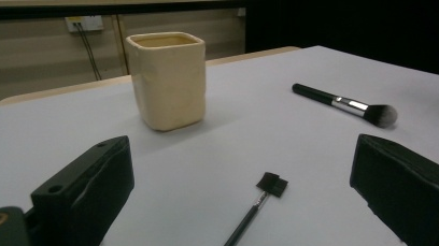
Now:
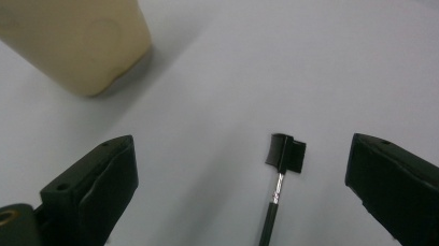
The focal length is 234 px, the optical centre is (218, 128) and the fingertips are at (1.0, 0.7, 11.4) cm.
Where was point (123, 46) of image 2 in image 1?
[189, 108]
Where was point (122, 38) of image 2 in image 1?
[190, 103]
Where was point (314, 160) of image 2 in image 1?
[293, 193]
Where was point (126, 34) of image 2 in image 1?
[193, 103]
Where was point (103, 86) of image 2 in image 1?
[167, 127]
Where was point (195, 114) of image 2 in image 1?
[217, 153]
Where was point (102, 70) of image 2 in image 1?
[173, 116]
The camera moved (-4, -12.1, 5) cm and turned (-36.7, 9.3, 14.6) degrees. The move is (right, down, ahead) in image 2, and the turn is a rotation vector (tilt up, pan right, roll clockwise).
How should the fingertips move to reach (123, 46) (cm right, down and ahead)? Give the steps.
Match in image 1: (189, 108)
Lens distortion: small
With the camera's turn undone = (189, 108) rotated by (36.7, -9.3, -14.6) degrees = (102, -64)
Parallax in y = -64 − 46 = -110 px
Pixels from centre = -64 − 128 = -192 px
Depth = (focal length × move down − pixels from centre × move ahead) ÷ parallax = (234 × (-12.1) − (-192) × 5) ÷ (-110) = (-2831.4 − (-960)) ÷ (-110) = -1871.4 ÷ (-110) = 17.0 cm
Right of the camera = (x − centre x) × depth ÷ focal length = (123 − 218) × 17.0 ÷ 234 = -6.9 cm
Down from the camera = (y − centre y) × depth ÷ focal length = (46 − 128) × 17.0 ÷ 234 = -6.0 cm
Offset = (right, down, depth) − fingertips = (-6.9, -6.0, 17.0) − (1.0, 0.7, 11.4) = (-7.9, -6.7, 5.6) cm
Would closing now pinch that exact spot? no
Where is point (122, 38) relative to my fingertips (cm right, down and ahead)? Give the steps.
Match in image 1: (190, 103)
Lens distortion: small
With the camera's turn undone = (190, 103) rotated by (36.7, -9.3, -14.6) degrees = (100, -73)
Parallax in y = -73 − 38 = -111 px
Pixels from centre = -73 − 128 = -201 px
Depth = (focal length × move down − pixels from centre × move ahead) ÷ parallax = (234 × (-12.1) − (-201) × 5) ÷ (-111) = (-2831.4 − (-1005)) ÷ (-111) = -1826.4 ÷ (-111) = 16.5 cm
Right of the camera ≈ -6.9 cm
Down from the camera ≈ -6.5 cm
Offset = (right, down, depth) − fingertips = (-6.9, -6.5, 16.5) − (1.0, 0.7, 11.4) = (-7.9, -7.2, 5.1) cm
Would closing now pinch that exact spot? no
